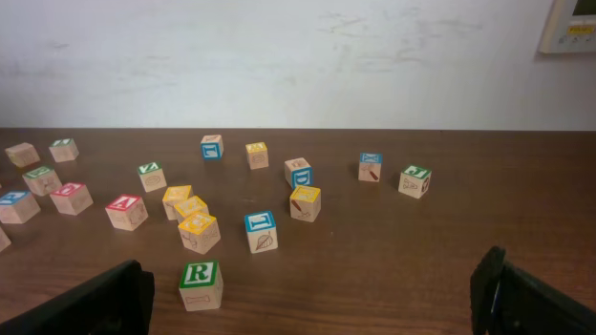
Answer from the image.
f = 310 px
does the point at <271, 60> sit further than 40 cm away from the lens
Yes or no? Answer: yes
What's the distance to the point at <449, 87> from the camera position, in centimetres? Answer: Roughly 57.6 cm.
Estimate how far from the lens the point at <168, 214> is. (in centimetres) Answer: Looks like 38.6 cm.
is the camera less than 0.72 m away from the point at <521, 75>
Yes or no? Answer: yes
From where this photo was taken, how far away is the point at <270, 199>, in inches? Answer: About 16.7 in.
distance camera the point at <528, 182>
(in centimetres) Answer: About 44.1 cm from the camera.
